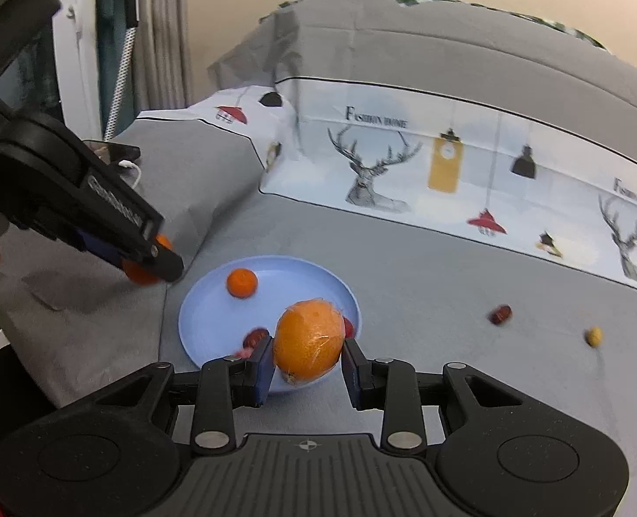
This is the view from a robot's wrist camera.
- distance camera the spot at pixel column 190, row 351
[centimeters] Digits only.
= 29.5
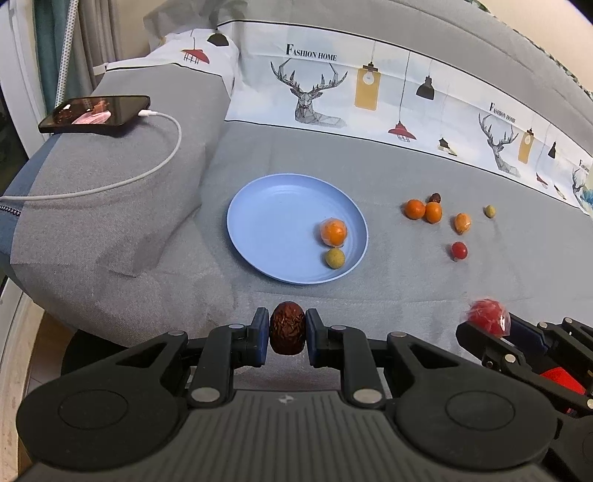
- distance camera the spot at pixel column 88, row 78
[centimeters] Digits only.
= 54.1
